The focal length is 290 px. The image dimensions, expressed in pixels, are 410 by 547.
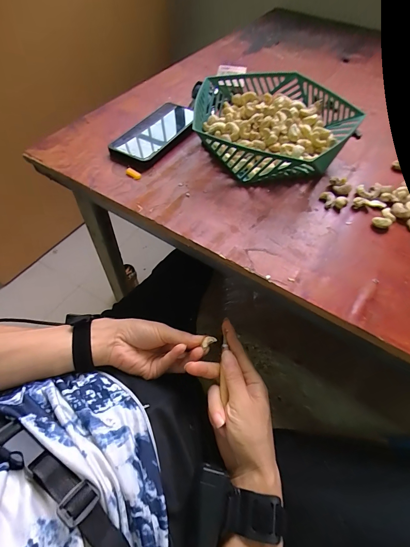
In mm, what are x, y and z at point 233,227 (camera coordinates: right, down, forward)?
(36, -57, 369)

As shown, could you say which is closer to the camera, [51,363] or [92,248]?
[51,363]

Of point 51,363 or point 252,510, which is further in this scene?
point 51,363

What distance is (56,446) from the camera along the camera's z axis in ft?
0.873

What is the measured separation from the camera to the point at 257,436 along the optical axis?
0.309 m

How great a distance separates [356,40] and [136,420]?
2.874ft

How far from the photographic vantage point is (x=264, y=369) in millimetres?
767

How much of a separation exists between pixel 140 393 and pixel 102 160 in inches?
13.07

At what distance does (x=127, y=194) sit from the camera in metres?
0.402

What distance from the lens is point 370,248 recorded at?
353mm

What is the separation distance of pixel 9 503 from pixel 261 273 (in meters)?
0.302

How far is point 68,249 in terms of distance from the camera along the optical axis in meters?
0.999

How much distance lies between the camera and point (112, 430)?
29.7cm

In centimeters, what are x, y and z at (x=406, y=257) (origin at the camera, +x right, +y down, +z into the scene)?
(23.7, -1.9, 34.5)

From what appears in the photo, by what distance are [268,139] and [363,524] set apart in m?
0.451

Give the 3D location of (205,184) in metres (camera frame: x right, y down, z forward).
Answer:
(0.001, -0.124, 0.411)

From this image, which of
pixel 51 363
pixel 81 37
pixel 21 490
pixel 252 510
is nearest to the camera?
pixel 21 490

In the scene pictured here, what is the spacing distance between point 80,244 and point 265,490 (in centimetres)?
92.4

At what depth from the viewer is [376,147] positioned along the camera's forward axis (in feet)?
1.523

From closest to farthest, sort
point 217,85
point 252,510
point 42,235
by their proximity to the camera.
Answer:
point 252,510 < point 217,85 < point 42,235

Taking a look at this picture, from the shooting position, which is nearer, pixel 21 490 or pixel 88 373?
pixel 21 490

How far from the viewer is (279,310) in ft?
2.791

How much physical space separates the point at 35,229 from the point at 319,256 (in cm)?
78.2
